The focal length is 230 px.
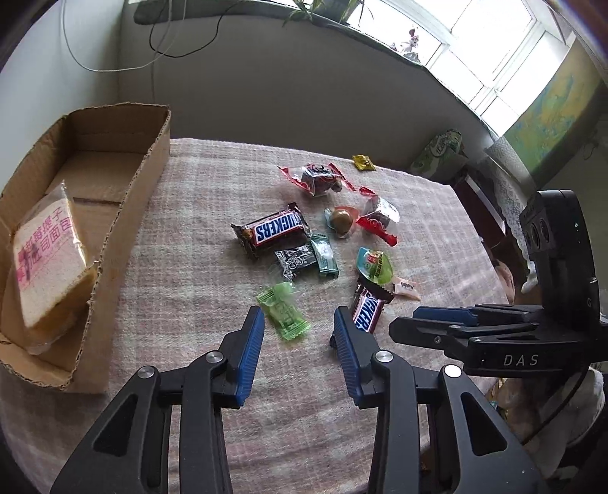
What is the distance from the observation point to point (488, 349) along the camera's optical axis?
79 millimetres

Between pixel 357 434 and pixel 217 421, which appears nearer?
pixel 217 421

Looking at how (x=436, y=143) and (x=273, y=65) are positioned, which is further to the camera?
(x=436, y=143)

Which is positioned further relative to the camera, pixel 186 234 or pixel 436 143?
pixel 436 143

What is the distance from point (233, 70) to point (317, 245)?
1.790 ft

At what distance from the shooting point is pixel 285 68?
48.0 centimetres

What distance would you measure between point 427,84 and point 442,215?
55.7cm

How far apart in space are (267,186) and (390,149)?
2.547 ft

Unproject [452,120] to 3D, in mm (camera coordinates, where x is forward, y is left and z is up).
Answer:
(696, -630, 543)

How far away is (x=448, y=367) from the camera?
0.062m

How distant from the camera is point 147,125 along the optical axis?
0.186 m

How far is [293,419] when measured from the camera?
146 mm

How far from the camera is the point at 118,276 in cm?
13.4

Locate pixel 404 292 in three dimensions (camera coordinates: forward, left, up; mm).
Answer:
(247, -121, -46)

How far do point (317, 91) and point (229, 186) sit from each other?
20.83 inches

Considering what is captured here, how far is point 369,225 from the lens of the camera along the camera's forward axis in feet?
0.816

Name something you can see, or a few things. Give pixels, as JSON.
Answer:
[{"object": "wrapped bread slice", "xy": [49, 258]}]

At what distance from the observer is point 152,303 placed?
154 mm
